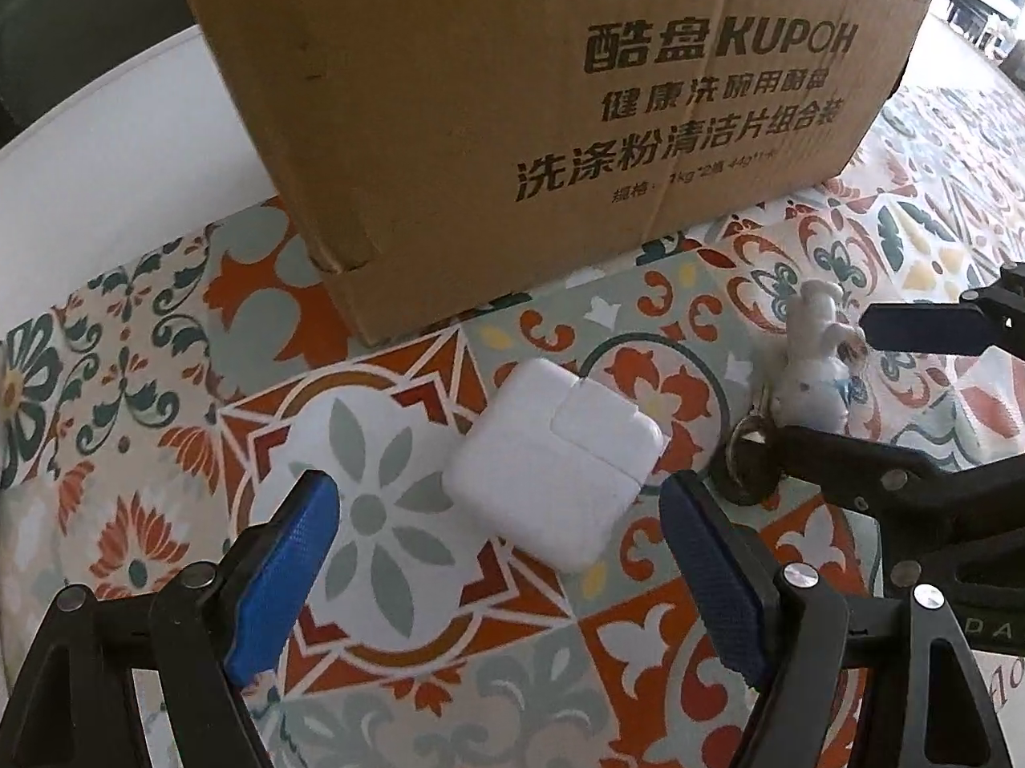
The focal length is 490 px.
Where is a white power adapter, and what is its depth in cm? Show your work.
Pixel: (557, 472)
Opposite edges: (506, 539), (602, 385)
Size in pixels = sqrt((602 - 506)^2 + (539 - 385)^2) = 181 px
Actual size ≈ 4.5 cm
Distance = focal length * actual size / size in pixels = 490 * 4.5 / 181 = 12.2 cm
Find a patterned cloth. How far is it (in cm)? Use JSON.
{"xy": [385, 725], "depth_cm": 10.8}
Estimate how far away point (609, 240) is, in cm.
15.7
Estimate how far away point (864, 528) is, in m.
0.125
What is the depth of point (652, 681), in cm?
11.2
